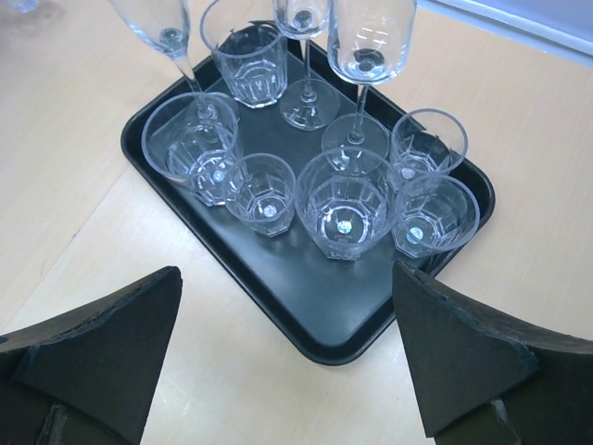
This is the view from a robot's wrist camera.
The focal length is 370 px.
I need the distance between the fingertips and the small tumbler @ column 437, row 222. 24.3 centimetres
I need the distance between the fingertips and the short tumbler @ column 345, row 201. 23.3 centimetres
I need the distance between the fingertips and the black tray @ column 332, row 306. 20.4 centimetres
